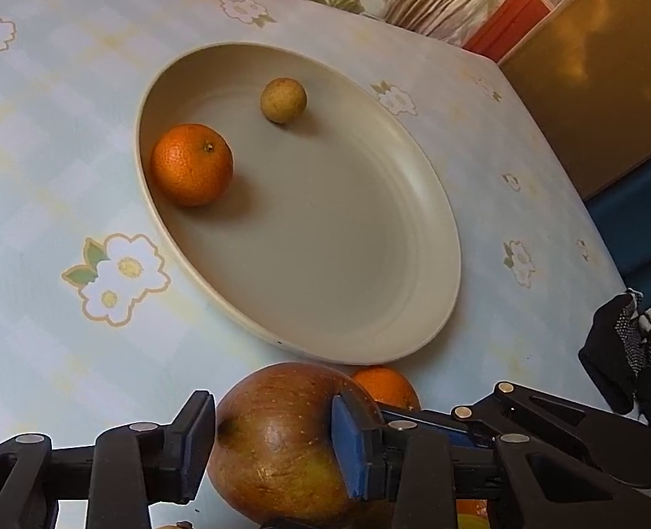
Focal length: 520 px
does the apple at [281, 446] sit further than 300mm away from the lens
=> No
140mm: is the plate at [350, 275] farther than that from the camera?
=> Yes
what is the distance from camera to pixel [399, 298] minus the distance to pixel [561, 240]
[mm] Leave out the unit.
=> -180
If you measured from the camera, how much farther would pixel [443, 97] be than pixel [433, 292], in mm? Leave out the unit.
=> 172
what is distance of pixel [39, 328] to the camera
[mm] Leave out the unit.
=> 175
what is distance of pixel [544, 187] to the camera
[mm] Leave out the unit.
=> 501
